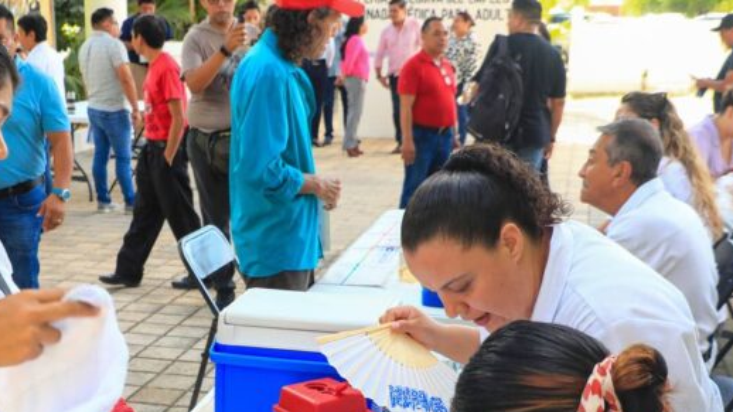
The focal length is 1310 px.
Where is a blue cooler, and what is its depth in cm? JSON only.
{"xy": [279, 353], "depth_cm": 226.1}
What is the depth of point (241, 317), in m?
2.258
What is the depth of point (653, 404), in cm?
151.2
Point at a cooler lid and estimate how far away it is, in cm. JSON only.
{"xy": [304, 310], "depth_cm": 227.5}
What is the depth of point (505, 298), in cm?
196.0
